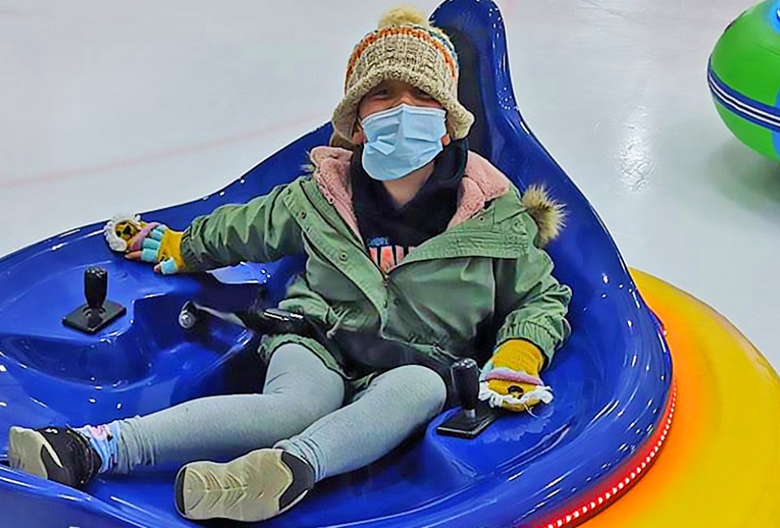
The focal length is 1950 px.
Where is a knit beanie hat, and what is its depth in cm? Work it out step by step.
Position in the image: (407, 65)
Edges: (347, 75), (457, 63)
Span in pixels = sqrt((457 - 347)^2 + (75 - 63)^2) = 111 px
Real span: about 19.3 cm
Depth = focal length * real span / span in pixels = 1950 * 19.3 / 111 = 339.1 cm
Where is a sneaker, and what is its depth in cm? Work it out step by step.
Position in the image: (244, 486)
Edges: (175, 496), (314, 477)
Span in pixels = sqrt((314 - 175)^2 + (496 - 477)^2) = 140 px
Real span: about 21.8 cm
Depth = focal length * real span / span in pixels = 1950 * 21.8 / 140 = 303.6 cm
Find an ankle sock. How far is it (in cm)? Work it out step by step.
Position in the image: (103, 443)
Edges: (96, 426), (113, 468)
Span in pixels = sqrt((113 - 96)^2 + (468 - 426)^2) = 45 px
Real span: about 7.4 cm
Depth = focal length * real span / span in pixels = 1950 * 7.4 / 45 = 320.7 cm
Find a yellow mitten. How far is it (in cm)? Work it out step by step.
Position in the image: (146, 242)
Edges: (106, 224), (183, 259)
Span in pixels = sqrt((183 - 106)^2 + (259 - 224)^2) = 85 px
Real span: about 16.5 cm
Depth = focal length * real span / span in pixels = 1950 * 16.5 / 85 = 378.5 cm
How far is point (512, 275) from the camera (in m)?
3.440
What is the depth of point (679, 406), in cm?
340.1
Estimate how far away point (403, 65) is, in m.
3.322
